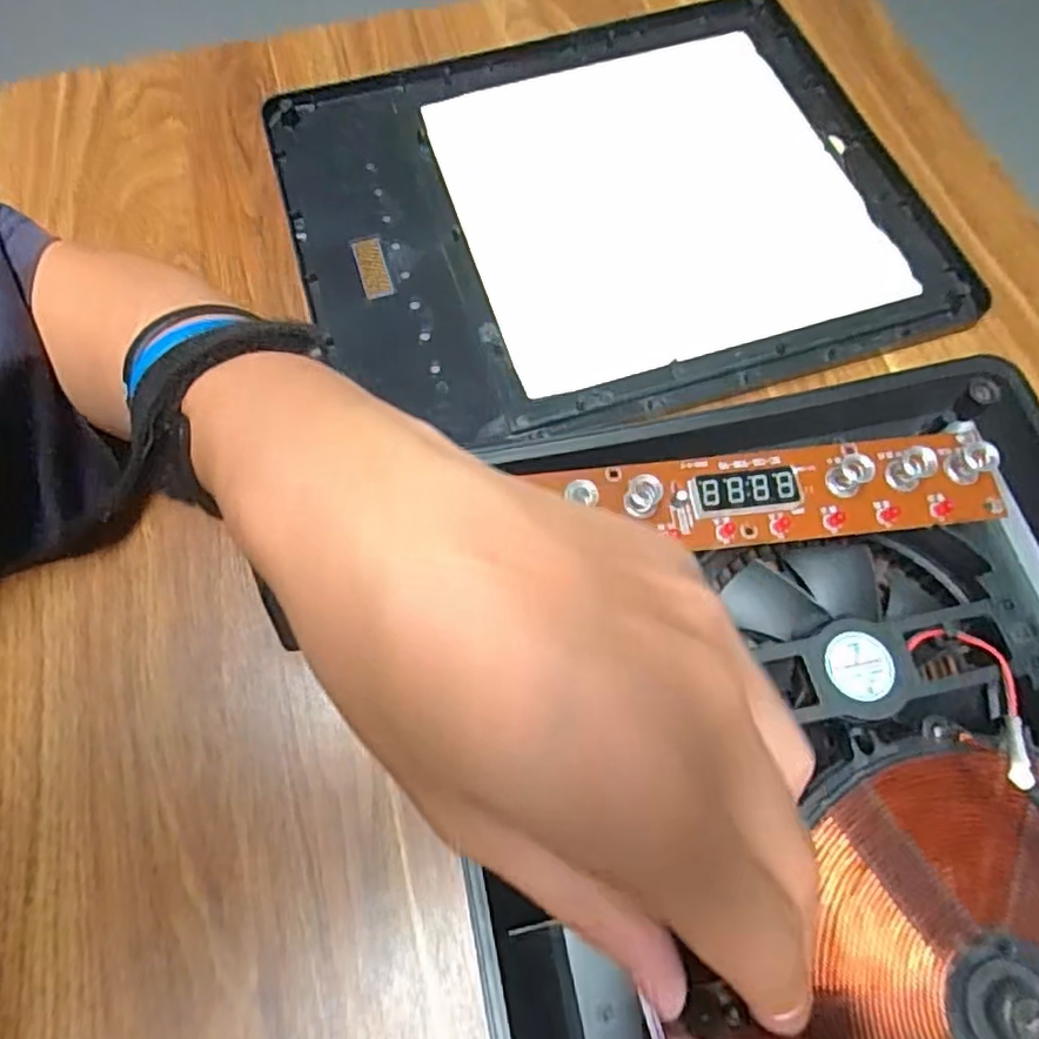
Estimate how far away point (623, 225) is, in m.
0.407
